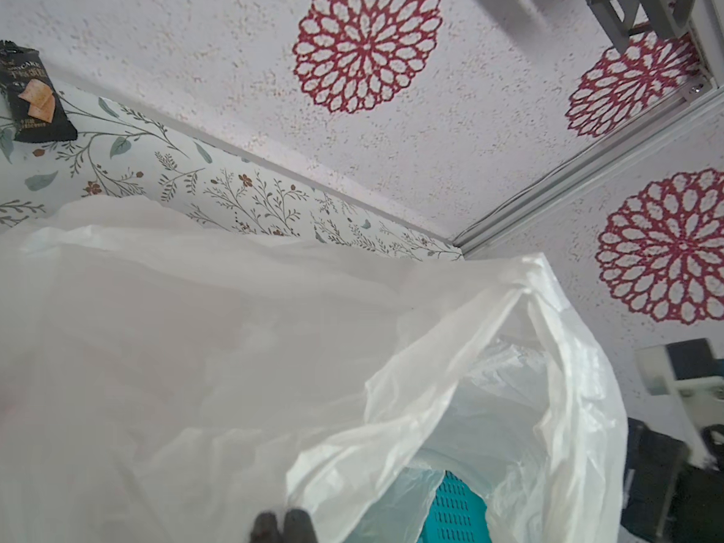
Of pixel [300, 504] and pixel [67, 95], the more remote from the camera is pixel [67, 95].
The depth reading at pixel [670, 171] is 72 centimeters.
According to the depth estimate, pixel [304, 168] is 61 centimeters from the camera.
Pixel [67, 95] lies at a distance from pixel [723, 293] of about 84 centimeters.
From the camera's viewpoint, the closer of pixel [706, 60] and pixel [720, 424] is pixel [720, 424].
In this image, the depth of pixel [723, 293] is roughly 65 centimeters.
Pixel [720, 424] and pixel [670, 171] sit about 51 centimeters from each other.
